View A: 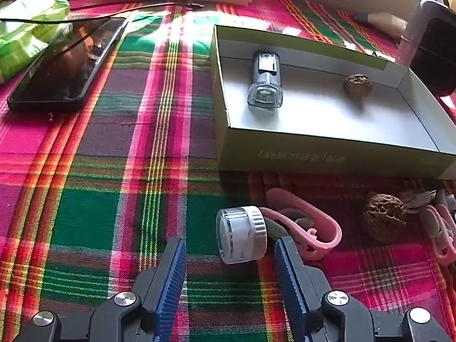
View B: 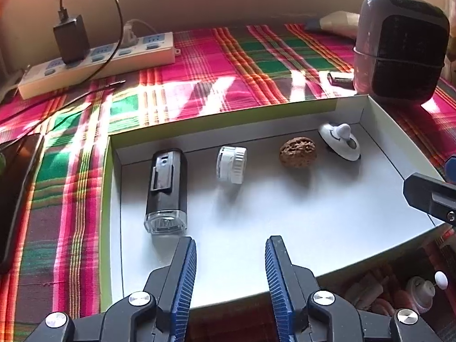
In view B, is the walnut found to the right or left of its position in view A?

left

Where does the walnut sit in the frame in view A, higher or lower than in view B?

lower

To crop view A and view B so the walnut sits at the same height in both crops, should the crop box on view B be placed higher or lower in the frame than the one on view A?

higher

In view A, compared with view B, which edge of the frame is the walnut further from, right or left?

left

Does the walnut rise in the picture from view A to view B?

yes

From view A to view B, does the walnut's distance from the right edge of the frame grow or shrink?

grow

